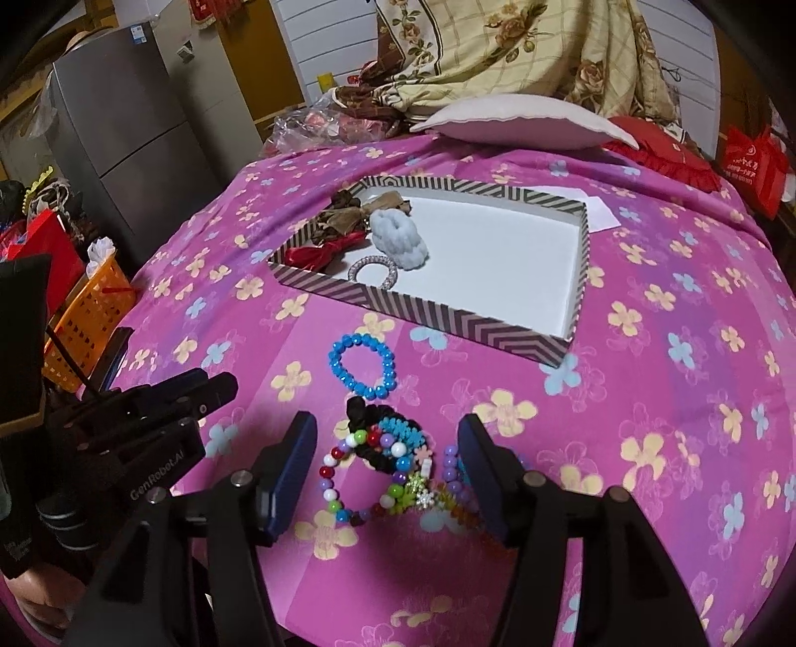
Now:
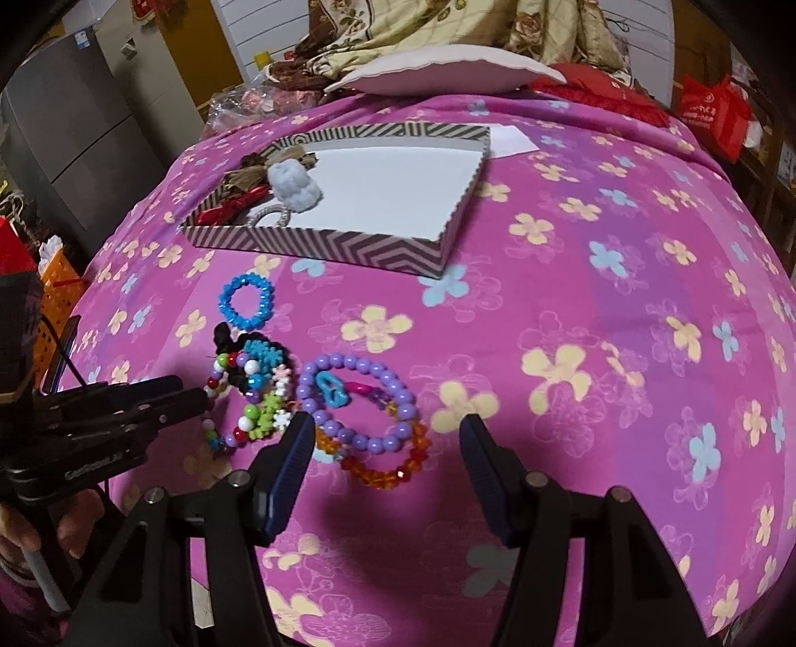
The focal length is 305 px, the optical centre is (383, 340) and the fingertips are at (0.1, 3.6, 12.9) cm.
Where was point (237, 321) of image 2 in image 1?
[357, 387]
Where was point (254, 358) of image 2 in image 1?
[399, 440]
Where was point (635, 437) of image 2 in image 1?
[689, 506]
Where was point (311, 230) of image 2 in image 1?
[446, 307]
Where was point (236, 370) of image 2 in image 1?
[373, 447]
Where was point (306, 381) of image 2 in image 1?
[451, 464]
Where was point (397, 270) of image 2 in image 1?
[521, 355]
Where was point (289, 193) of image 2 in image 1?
[401, 251]
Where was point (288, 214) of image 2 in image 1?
[395, 271]
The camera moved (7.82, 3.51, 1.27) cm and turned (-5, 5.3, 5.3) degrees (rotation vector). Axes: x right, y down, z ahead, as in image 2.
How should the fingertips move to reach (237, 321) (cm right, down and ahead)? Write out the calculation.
In image 1: (357, 387)
Lens distortion: too large to triangulate
Estimated depth: about 22.6 cm
Right of the camera: about -11.9 cm
Down from the camera: about -1.6 cm
From the fingertips = (right, down, depth) - fingertips = (-11.9, -1.6, 22.6) - (0.1, 3.6, 12.9) = (-12.0, -5.2, 9.7) cm
Is that point where the fingertips would close? no
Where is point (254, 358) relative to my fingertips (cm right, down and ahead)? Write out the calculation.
In image 1: (399, 440)
Lens distortion: too large to triangulate
Estimated depth: about 18.2 cm
Right of the camera: about -8.3 cm
Down from the camera: about 1.1 cm
From the fingertips = (right, down, depth) - fingertips = (-8.3, 1.1, 18.2) - (0.1, 3.6, 12.9) = (-8.4, -2.5, 5.3) cm
Is that point where the fingertips would close? no
